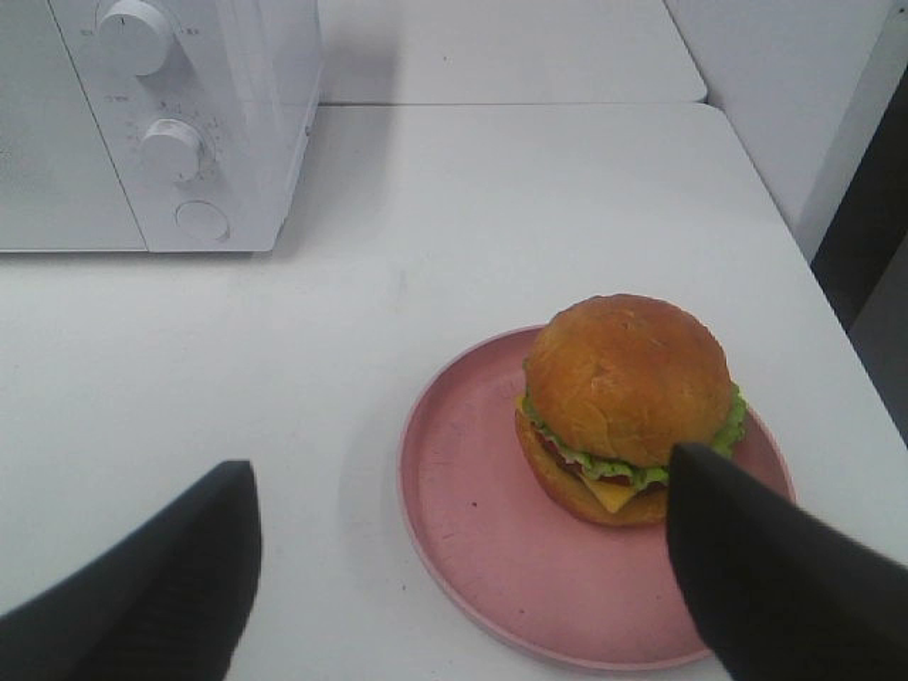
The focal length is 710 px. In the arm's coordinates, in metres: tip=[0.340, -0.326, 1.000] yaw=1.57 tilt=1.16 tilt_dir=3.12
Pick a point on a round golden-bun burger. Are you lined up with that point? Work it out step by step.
Round golden-bun burger: at (624, 405)
Where the gripper would land if it went straight down: below the picture
Error right in the picture ≈ 0.088 m
Error up in the picture ≈ 0.152 m
Picture right, in the arm's axes = (cos(yaw), sin(yaw)) = (cos(1.57), sin(1.57)) = (0.001, 1.000)
Picture up, in the arm's axes = (-sin(yaw), cos(yaw)) = (-1.000, 0.001)
Move = error right * picture right + error up * picture up = 0.088 * (0.001, 1.000) + 0.152 * (-1.000, 0.001) = (-0.152, 0.088) m
Goal = tip + move = (0.340, -0.326) + (-0.152, 0.088) = (0.188, -0.238) m
Distance to move = sqrt((-0.152)^2 + 0.088^2) = 0.176 m
Lined up (within 0.02 m)? 0.176 >= 0.02, so no
